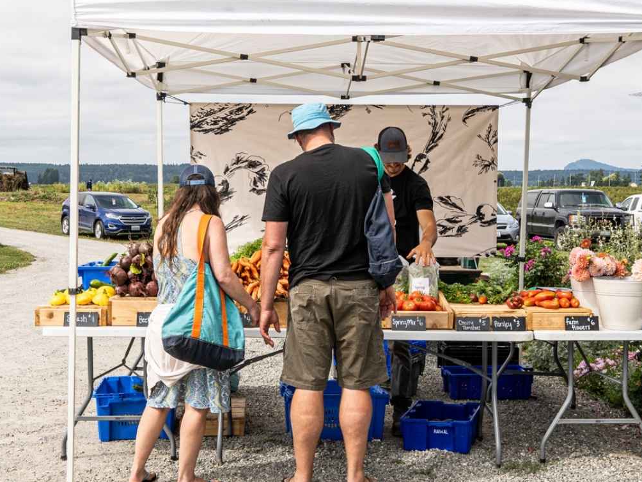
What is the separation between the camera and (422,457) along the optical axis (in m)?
4.92

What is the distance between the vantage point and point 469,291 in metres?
5.19

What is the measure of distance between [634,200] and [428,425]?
19579mm

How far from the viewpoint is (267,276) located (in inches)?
159

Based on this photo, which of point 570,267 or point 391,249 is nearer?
point 391,249

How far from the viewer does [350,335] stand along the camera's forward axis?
13.3 feet

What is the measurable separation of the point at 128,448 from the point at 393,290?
193cm

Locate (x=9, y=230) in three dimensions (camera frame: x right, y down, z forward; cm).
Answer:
(-948, -32, 2738)

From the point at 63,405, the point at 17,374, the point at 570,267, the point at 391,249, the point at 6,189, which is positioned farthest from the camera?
the point at 6,189

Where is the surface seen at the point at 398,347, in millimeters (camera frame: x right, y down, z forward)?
(485, 663, 5545)

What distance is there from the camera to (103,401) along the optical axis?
17.3 feet

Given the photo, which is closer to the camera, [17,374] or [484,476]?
[484,476]

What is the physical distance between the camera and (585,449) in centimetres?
509

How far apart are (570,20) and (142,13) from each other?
2.01 m

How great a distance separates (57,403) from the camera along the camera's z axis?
20.4 ft

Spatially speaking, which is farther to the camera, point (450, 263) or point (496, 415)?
point (450, 263)

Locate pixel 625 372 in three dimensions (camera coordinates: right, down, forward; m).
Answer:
(1.69, 0.73, 4.92)

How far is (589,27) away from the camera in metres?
4.20

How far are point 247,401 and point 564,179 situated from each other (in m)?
39.8

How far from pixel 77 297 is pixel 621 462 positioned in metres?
3.03

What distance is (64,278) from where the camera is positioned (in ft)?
48.3

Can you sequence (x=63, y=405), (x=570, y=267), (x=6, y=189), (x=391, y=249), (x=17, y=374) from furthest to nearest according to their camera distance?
1. (x=6, y=189)
2. (x=17, y=374)
3. (x=63, y=405)
4. (x=570, y=267)
5. (x=391, y=249)

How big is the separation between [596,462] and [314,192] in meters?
2.26
